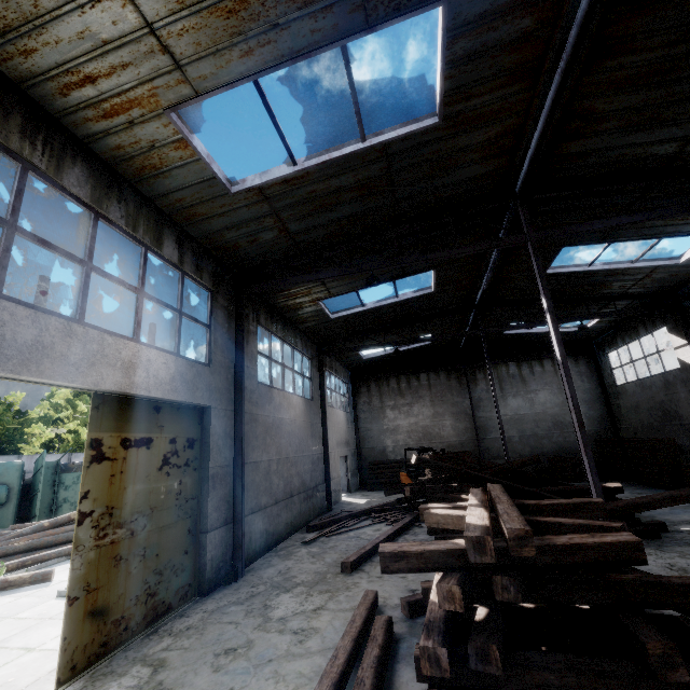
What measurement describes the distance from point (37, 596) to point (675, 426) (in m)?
23.9

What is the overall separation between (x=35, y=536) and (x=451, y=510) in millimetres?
14098

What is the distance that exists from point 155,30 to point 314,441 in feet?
44.6

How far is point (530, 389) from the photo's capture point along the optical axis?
882 inches

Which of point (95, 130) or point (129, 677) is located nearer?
point (129, 677)

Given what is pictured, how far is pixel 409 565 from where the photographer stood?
3.80 meters

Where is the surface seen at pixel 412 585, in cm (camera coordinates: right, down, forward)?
(133, 474, 679)

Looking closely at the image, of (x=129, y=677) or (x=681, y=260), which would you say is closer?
(x=129, y=677)

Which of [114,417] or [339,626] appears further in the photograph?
[114,417]

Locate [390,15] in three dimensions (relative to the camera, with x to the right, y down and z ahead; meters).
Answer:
(0.64, -4.61, 4.82)

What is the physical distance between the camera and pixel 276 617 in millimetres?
5969

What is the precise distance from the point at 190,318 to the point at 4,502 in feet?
45.3

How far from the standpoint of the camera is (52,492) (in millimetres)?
16734

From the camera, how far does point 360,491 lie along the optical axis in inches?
838

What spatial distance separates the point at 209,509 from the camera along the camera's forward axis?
759 centimetres

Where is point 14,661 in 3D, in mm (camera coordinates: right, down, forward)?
(-5208, 4987, 5438)

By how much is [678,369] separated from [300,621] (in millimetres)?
18568

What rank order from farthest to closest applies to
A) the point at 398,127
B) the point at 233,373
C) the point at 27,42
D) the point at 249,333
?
the point at 249,333 → the point at 233,373 → the point at 398,127 → the point at 27,42

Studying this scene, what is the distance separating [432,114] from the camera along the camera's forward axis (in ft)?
21.7

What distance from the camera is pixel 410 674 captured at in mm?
4230

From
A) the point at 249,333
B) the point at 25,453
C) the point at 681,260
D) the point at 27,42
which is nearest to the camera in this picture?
the point at 27,42

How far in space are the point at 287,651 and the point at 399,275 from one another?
34.2ft

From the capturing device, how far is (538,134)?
719 cm
